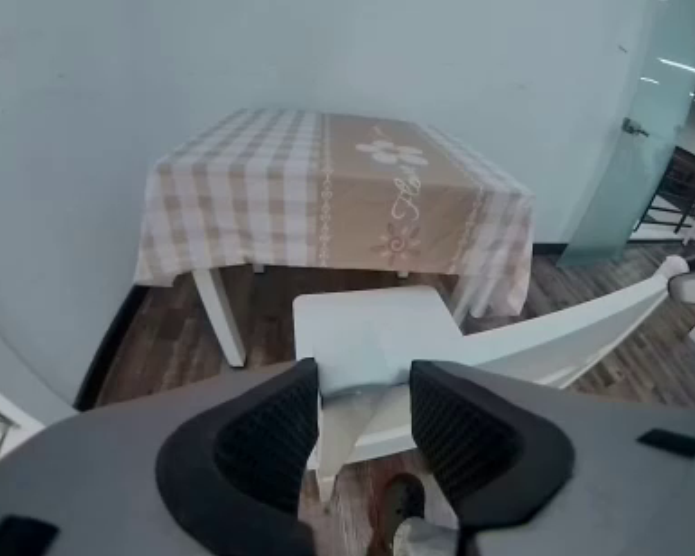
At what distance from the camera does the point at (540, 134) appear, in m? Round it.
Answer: Approximately 1.07 m.
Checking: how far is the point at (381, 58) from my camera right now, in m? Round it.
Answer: Approximately 0.81 m.
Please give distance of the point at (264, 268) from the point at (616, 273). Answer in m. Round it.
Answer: Approximately 2.47 m.
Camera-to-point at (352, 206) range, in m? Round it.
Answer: Approximately 0.51 m.
